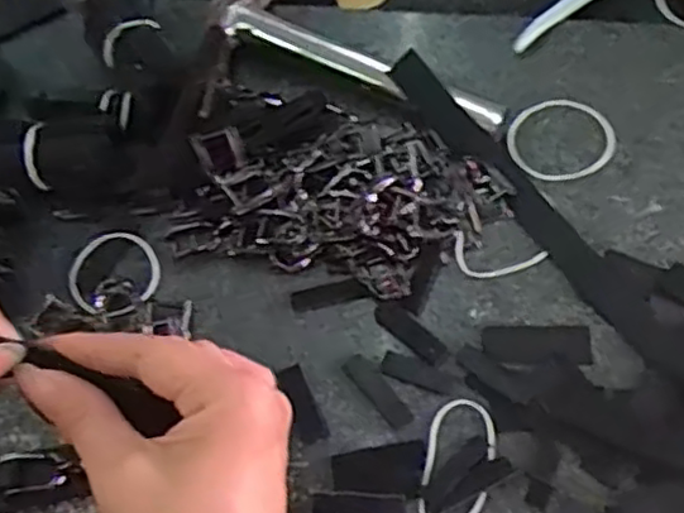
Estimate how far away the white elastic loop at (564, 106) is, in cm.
47.0
